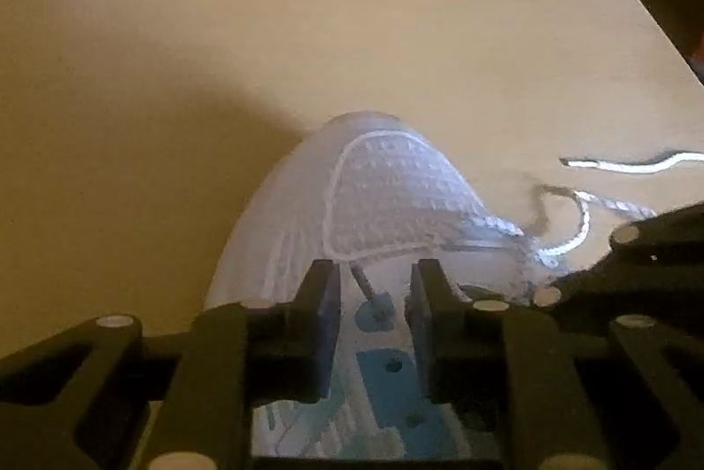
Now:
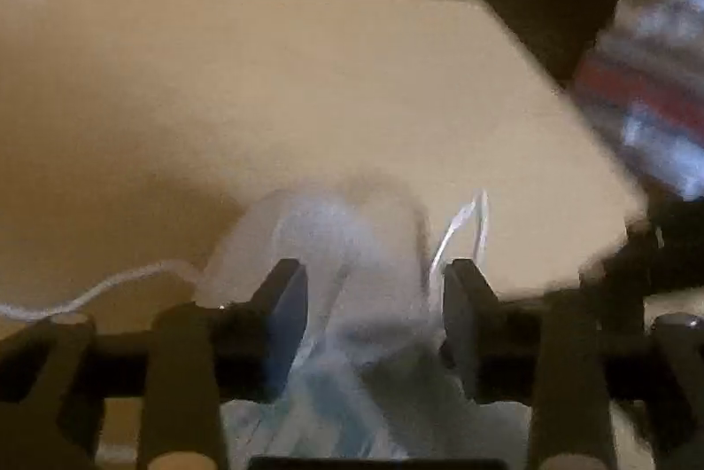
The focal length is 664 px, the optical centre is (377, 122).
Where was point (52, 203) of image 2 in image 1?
[105, 118]
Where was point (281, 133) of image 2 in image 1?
[380, 67]
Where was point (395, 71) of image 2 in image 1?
[512, 17]
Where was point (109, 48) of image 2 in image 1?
out of view
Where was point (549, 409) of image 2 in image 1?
on the gripper
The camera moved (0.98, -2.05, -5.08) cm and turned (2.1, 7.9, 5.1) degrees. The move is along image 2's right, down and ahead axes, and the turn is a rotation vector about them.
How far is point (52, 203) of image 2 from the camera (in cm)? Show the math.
In image 1: (105, 118)
Lens distortion: too large to triangulate
Depth by eye ≈ 30.0 cm
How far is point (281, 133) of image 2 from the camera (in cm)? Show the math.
In image 1: (380, 67)
Lens distortion: small
With the camera's turn undone = (380, 67) rotated by (-2.1, -7.9, -5.1) degrees = (284, 95)
Parallax in y = 95 − 133 = -38 px
Pixels from centre = 95 − 122 = -27 px
Depth = (focal length × move down − pixels from centre × move ahead) ÷ parallax = (664 × (-2.05) − (-27) × (-5.08)) ÷ (-38) = (-1361.2 − 137.16) ÷ (-38) = -1498.36 ÷ (-38) = 39.4 cm
